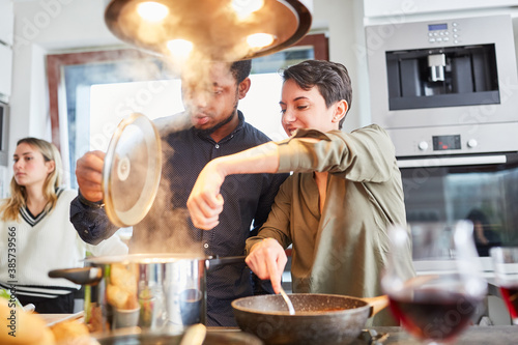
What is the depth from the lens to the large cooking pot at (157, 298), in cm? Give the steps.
Opposite edges: (48, 272), (241, 261)
Actual size across the line of sight ≈ 30.0 cm
Size in the image = √((241 − 48)² + (272 − 261)²) = 193 px
Focal length ≈ 440 px
Distance = focal length × actual size / size in the image = 440 × 30.0 / 193 = 68.4 cm
